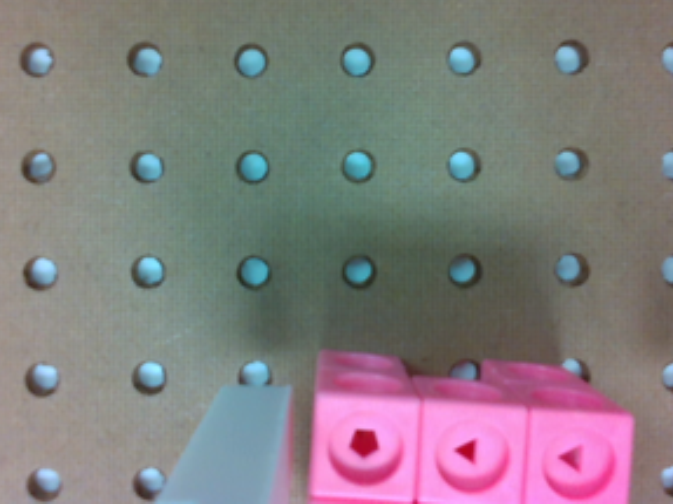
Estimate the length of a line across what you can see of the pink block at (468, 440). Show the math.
Real size ≈ 1.9 cm
Endpoints: (420, 440), (526, 440)
Apparent size = 526 − 420 = 106 px
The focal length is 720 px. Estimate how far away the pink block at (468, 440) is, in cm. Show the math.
Distance from the camera = focal length × real size / apparent size = 720 × 1.9 / 106 = 12.9 cm
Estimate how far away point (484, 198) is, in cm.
17.2
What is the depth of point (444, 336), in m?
0.173
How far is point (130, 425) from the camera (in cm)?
17.2
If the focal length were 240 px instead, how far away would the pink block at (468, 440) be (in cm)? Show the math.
Distance from the camera = focal length × real size / apparent size = 240 × 1.9 / 106 = 4.3 cm
